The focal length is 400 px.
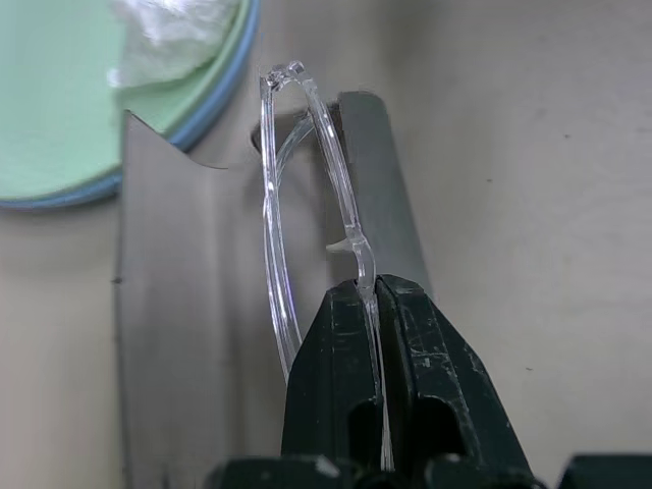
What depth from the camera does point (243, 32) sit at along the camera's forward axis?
0.601ft

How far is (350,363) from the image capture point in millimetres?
65

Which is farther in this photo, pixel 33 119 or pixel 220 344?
pixel 33 119

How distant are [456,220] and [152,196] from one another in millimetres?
117

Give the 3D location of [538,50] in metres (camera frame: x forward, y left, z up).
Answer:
(0.176, -0.094, 0.088)

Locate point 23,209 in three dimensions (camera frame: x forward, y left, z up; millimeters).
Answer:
(197, 151, 19)

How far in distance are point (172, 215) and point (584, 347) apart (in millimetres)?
158

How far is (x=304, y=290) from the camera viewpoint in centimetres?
15.4

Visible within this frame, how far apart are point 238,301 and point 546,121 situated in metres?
0.15

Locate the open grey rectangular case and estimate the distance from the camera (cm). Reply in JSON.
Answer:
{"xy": [194, 306], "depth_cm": 15.1}

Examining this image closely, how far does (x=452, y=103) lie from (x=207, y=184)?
4.50 inches

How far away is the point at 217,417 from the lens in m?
0.14

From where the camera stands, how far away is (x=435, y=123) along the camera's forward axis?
0.17 metres

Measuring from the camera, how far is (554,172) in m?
0.16

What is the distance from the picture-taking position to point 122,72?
0.670 feet

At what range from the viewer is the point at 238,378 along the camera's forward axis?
0.16 metres

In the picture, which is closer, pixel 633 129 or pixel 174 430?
pixel 174 430

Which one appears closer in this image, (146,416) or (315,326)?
(315,326)

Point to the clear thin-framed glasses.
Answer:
[339,181]
